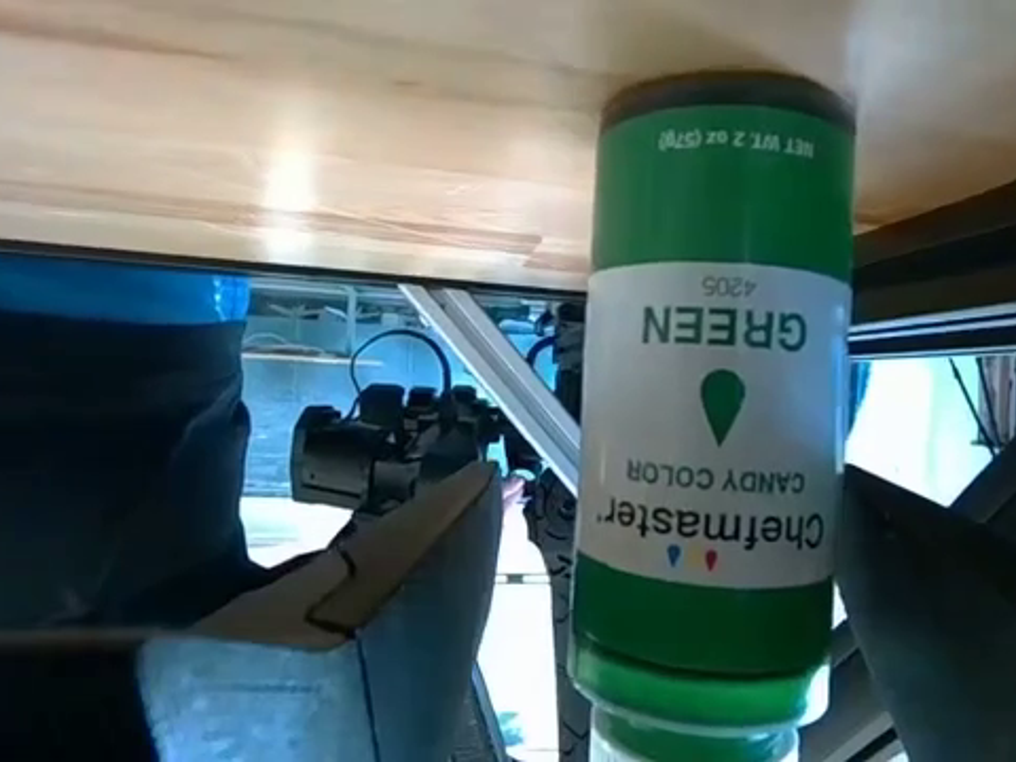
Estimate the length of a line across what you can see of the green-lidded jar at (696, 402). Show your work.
Actual size ≈ 3.1 cm
Edges: (585, 397), (845, 410)
Apparent size = √((845 - 585)² + (410 - 397)²) = 260 px
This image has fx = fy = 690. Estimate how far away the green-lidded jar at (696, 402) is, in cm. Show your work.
Depth = focal length × actual size / apparent size = 690 × 3.1 / 260 = 8.2 cm
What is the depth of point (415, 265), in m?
0.23
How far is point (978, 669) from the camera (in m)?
0.07
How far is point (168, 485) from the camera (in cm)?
53.3
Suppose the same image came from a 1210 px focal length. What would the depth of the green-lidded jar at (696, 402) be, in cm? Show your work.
Depth = focal length × actual size / apparent size = 1210 × 3.1 / 260 = 14.4 cm
